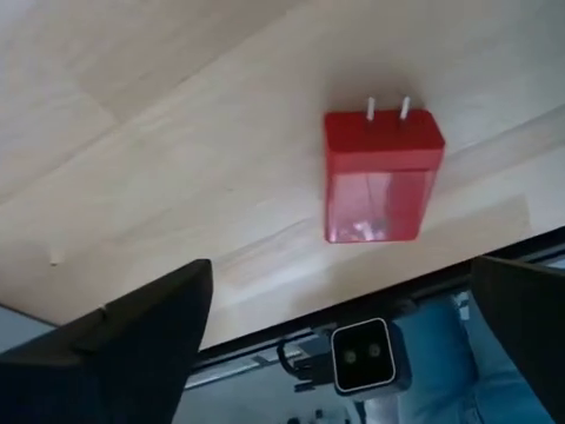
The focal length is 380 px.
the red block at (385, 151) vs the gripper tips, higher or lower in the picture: Higher.
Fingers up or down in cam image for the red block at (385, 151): Up.
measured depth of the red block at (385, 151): 14 cm.
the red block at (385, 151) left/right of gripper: Right.
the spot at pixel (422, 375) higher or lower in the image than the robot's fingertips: Lower.
